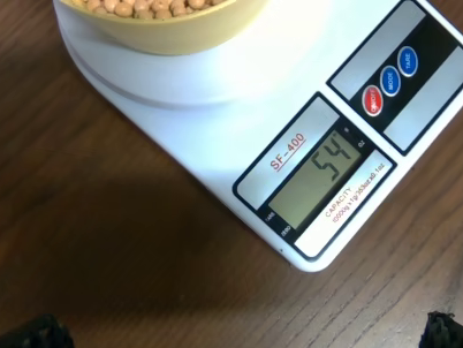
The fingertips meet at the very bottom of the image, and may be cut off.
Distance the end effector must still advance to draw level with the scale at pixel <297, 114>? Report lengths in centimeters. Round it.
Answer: 12 centimeters
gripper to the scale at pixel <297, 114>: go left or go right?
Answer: Right
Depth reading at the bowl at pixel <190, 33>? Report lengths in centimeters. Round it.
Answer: 15 centimeters
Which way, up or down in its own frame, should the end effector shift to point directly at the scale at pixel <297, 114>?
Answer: Up
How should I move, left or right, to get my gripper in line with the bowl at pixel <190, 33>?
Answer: Left
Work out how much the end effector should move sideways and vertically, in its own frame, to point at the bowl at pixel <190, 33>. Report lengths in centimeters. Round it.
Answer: Left by 2 centimeters / up by 7 centimeters
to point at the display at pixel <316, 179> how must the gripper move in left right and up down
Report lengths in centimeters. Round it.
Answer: Right by 3 centimeters / up by 0 centimeters
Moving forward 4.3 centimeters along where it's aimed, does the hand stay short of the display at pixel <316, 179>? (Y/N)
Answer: Y
